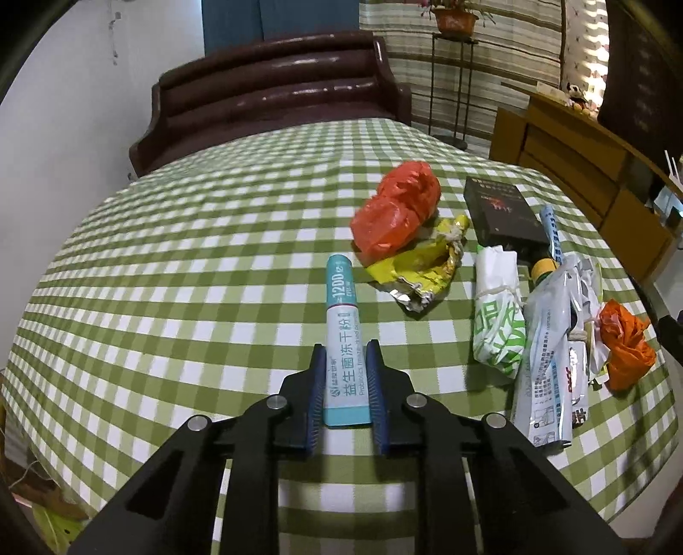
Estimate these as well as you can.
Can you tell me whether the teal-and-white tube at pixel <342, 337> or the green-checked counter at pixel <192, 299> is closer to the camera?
The teal-and-white tube
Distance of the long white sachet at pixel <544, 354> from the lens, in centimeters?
9 centimeters
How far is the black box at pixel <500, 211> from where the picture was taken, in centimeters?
17 centimeters
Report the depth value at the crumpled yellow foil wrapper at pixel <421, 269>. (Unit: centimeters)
15 centimeters
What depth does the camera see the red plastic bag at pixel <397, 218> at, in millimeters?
158 millimeters
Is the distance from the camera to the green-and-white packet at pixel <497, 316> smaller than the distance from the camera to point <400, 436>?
No
